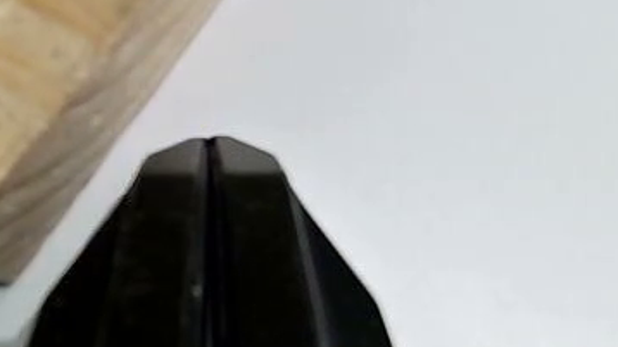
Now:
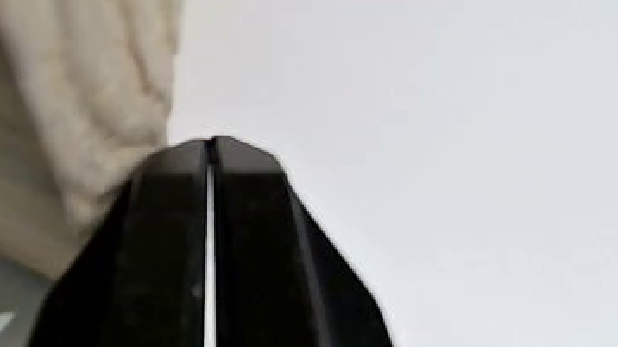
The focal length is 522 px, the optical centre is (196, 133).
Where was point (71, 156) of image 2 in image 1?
moved
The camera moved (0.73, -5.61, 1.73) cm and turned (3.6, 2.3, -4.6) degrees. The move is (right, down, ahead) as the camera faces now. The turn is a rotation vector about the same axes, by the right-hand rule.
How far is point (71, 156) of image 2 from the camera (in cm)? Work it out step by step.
Match in image 1: it moved, so can't triangulate
Depth ≈ 7.1 cm
